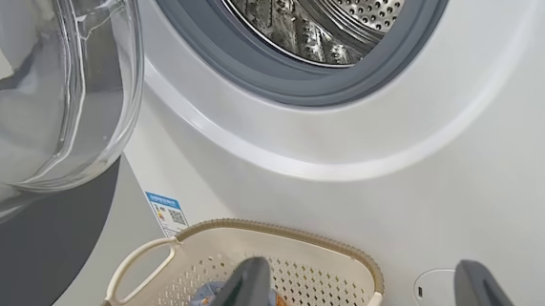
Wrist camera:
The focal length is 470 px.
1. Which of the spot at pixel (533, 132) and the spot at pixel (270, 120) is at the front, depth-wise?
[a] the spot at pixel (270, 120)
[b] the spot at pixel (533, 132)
[b] the spot at pixel (533, 132)
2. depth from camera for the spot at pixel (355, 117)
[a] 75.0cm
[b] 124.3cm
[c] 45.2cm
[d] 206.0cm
[c] 45.2cm
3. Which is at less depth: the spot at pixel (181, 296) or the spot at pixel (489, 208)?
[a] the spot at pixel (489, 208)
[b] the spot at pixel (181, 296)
[a] the spot at pixel (489, 208)
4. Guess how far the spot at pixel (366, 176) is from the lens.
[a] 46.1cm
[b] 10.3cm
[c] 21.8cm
[a] 46.1cm
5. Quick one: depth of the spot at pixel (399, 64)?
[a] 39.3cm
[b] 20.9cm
[a] 39.3cm
